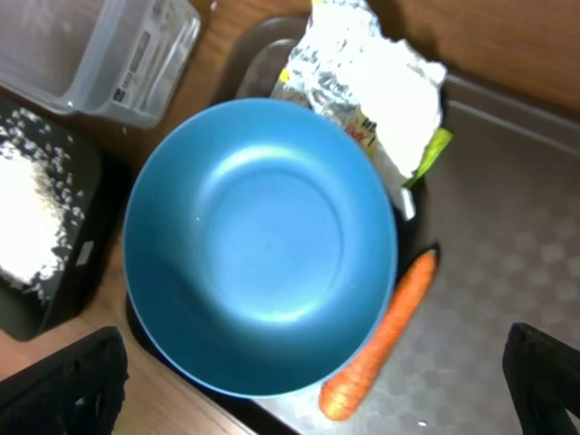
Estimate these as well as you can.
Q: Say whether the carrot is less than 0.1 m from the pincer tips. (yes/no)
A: no
